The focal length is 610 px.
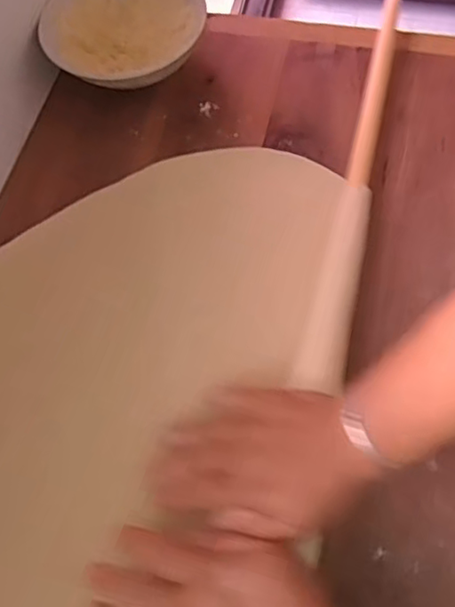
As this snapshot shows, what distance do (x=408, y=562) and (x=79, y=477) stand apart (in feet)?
0.855

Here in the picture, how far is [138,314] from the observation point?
1.881 ft

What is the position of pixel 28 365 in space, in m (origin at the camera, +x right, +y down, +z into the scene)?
(-0.161, 0.046, 0.562)

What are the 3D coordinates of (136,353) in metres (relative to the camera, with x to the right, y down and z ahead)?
(-0.076, 0.038, 0.566)

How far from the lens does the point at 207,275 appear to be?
1.888 feet

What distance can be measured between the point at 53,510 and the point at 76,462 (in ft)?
0.116

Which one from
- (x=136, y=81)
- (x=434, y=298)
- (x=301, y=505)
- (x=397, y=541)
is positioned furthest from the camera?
(x=136, y=81)

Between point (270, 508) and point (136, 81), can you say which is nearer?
point (270, 508)

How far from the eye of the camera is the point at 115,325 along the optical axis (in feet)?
1.873

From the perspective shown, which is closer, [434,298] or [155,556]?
[155,556]

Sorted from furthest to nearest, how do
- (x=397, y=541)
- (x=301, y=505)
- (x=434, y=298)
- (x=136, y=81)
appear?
(x=136, y=81)
(x=434, y=298)
(x=397, y=541)
(x=301, y=505)

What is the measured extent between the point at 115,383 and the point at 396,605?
277 millimetres

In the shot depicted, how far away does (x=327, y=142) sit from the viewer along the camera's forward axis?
580mm

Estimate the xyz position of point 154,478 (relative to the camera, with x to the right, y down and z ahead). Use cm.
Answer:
(-4.8, 11.9, 47.5)

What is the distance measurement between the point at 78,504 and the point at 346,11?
57.92 inches

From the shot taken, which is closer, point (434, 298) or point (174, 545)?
point (174, 545)

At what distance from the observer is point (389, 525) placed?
1.517 feet

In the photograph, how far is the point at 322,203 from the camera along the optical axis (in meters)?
0.557

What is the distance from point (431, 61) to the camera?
602 mm

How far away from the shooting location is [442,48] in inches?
23.91

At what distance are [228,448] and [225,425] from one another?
0.057 feet

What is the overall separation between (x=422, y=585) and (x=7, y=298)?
0.401 metres

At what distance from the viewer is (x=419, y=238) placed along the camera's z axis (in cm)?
52.6
